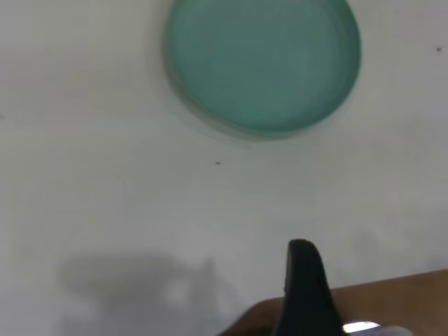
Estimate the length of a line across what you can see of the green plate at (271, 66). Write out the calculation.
Real span ≈ 18.8 cm
Opposite edges: (172, 66), (359, 66)
Span in pixels = 359 - 172 = 187 px
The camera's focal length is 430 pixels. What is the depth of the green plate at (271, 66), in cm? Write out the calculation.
Distance from the camera = focal length × real span / span in pixels = 430 × 18.8 / 187 = 43.2 cm
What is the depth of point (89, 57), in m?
0.41
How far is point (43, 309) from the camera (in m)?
0.36
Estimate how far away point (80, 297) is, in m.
0.37
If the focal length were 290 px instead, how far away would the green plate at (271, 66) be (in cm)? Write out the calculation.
Distance from the camera = focal length × real span / span in pixels = 290 × 18.8 / 187 = 29.2 cm
